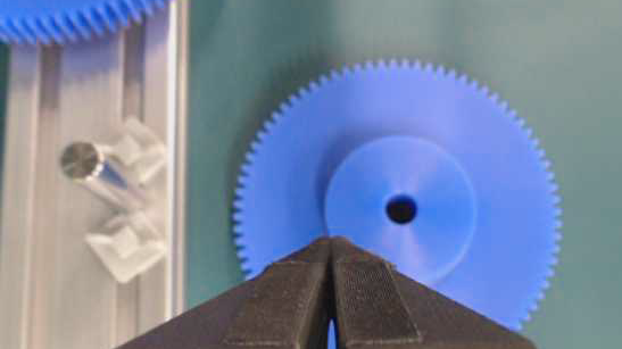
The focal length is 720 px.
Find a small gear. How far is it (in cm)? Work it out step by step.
Location: (398, 157)
Edges: (249, 151), (560, 215)
Span in the image = √((560 - 249)² + (215 - 151)²) = 318 px
Physical span ≈ 12.4 cm
Distance = focal length · physical span / span in the image = 720 · 12.4 / 318 = 28.1 cm
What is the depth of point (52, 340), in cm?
25.3
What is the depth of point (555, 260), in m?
0.292
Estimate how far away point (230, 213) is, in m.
0.290
